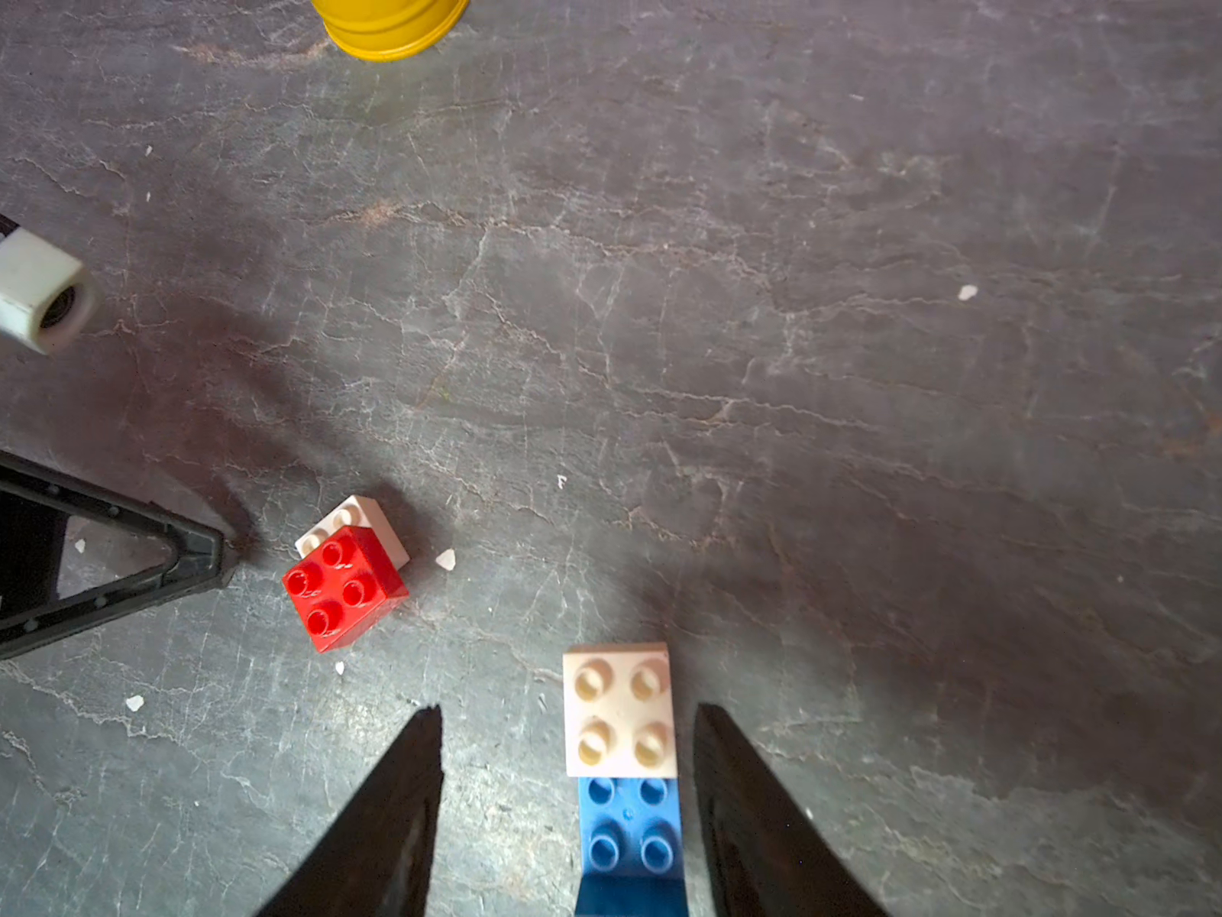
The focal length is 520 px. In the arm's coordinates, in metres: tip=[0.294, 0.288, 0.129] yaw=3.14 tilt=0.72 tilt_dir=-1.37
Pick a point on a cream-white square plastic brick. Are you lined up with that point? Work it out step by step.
Cream-white square plastic brick: at (618, 676)
Spot straight below the gripper: (597, 686)
Offset right in the picture ≈ 0.006 m
Offset up in the picture ≈ 0.002 m
Picture right, in the arm's axes = (cos(yaw), sin(yaw)) = (cos(3.14), sin(3.14)) = (-1.000, 0.002)
Picture up, in the arm's axes = (-sin(yaw), cos(yaw)) = (-0.002, -1.000)
Move = offset right × picture right + offset up × picture up = 0.006 × (-1.000, 0.002) + 0.002 × (-0.002, -1.000) = (-0.006, -0.002) m
Goal = tip + move = (0.294, 0.288) + (-0.006, -0.002) = (0.288, 0.286) m
Length of the move = √((-0.006)² + (-0.002)²) = 0.006 m
Lined up (within 0.02 m)? 0.006 < 0.02, so yes
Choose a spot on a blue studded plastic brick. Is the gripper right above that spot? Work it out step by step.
Blue studded plastic brick: at (628, 807)
Spot straight below the gripper: (597, 686)
Offset right in the picture ≈ 0.006 m
Offset up in the picture ≈ -0.036 m
Picture right, in the arm's axes = (cos(yaw), sin(yaw)) = (cos(3.14), sin(3.14)) = (-1.000, 0.002)
Picture up, in the arm's axes = (-sin(yaw), cos(yaw)) = (-0.002, -1.000)
Move = offset right × picture right + offset up × picture up = 0.006 × (-1.000, 0.002) + (-0.036) × (-0.002, -1.000) = (-0.006, 0.036) m
Goal = tip + move = (0.294, 0.288) + (-0.006, 0.036) = (0.288, 0.324) m
Length of the move = √((-0.006)² + 0.036²) = 0.036 m
Lined up (within 0.02 m)? 0.036 ≥ 0.02, so no
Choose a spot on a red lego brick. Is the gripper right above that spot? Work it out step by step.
Red lego brick: at (343, 587)
Spot straight below the gripper: (597, 686)
Offset right in the picture ≈ -0.095 m
Offset up in the picture ≈ 0.026 m
Picture right, in the arm's axes = (cos(yaw), sin(yaw)) = (cos(3.14), sin(3.14)) = (-1.000, 0.002)
Picture up, in the arm's axes = (-sin(yaw), cos(yaw)) = (-0.002, -1.000)
Move = offset right × picture right + offset up × picture up = -0.095 × (-1.000, 0.002) + 0.026 × (-0.002, -1.000) = (0.095, -0.026) m
Goal = tip + move = (0.294, 0.288) + (0.095, -0.026) = (0.389, 0.262) m
Length of the move = √(0.095² + (-0.026)²) = 0.098 m
Lined up (within 0.02 m)? 0.098 ≥ 0.02, so no
